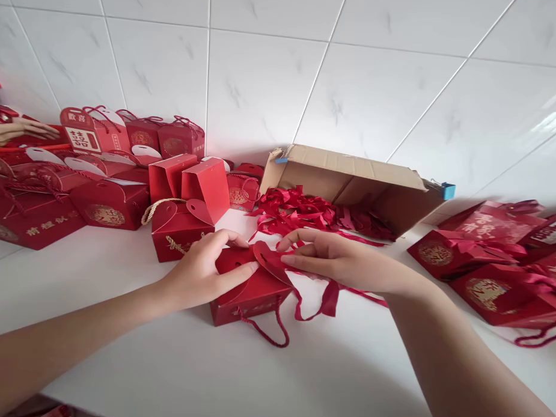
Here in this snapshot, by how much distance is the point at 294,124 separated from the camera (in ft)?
1.633

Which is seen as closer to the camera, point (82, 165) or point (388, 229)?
point (82, 165)

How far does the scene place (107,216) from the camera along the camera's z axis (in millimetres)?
307

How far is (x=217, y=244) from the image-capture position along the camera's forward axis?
205 millimetres

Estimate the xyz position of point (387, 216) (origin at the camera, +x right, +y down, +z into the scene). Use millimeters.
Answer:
(283, 29, 549)

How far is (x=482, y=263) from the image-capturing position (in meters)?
0.383

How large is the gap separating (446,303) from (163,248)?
0.323 m

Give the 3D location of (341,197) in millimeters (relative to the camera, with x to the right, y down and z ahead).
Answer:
(186, -43, 611)

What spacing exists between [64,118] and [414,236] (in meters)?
0.946

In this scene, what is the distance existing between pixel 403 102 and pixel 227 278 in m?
0.568

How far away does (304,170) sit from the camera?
56.8cm

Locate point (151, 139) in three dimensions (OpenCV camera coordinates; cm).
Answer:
(-34.0, -24.7, 46.8)

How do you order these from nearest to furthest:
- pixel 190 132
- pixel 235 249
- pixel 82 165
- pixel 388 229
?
pixel 235 249
pixel 82 165
pixel 190 132
pixel 388 229

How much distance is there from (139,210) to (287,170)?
0.406 m

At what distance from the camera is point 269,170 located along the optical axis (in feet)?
1.454

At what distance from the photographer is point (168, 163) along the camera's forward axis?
0.318m

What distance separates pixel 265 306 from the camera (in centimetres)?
23.1

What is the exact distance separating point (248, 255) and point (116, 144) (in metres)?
0.522

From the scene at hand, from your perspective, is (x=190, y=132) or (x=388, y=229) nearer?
(x=190, y=132)

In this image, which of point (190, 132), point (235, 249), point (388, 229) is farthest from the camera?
point (388, 229)

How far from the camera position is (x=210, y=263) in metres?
0.190

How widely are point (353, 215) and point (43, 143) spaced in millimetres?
1022
